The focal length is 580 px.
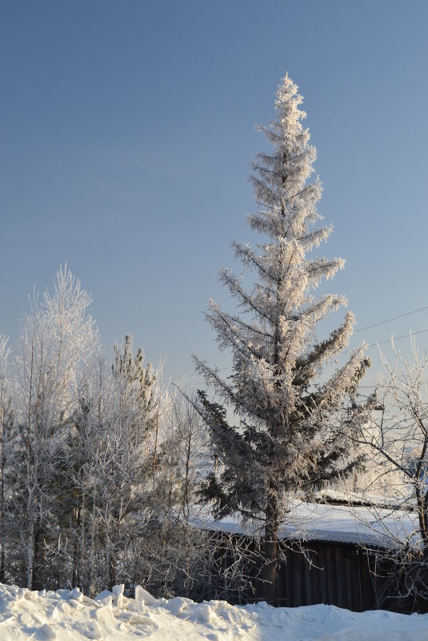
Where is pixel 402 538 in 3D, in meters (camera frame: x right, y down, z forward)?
(4.28, 4.94, 13.05)

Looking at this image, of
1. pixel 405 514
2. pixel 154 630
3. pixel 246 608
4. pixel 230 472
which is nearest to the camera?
pixel 154 630

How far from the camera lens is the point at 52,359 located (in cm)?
2078

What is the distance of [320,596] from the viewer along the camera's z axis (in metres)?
16.2

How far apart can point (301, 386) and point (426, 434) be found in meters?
3.86

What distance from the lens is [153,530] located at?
18219mm

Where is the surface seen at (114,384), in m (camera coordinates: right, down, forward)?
(-3.49, 2.23, 20.09)

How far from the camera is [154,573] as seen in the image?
17297mm

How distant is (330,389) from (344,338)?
1.45m

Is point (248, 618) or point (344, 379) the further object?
point (344, 379)

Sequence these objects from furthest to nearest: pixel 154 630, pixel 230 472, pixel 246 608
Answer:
pixel 230 472, pixel 246 608, pixel 154 630

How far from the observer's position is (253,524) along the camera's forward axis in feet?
49.5

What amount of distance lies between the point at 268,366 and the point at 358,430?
2.65 meters

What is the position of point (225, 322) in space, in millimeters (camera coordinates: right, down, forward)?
(305, 65, 15680)

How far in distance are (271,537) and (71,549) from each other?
22.0 ft

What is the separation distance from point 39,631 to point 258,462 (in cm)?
931

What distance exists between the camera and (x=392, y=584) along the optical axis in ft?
46.1

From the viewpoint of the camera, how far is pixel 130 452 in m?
18.7

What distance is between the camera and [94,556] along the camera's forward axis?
16703mm

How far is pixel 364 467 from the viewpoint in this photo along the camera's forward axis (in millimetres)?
14375

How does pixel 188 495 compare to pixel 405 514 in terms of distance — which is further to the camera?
pixel 188 495

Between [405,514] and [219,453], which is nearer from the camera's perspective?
[405,514]

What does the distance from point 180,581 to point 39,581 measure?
4.72 m
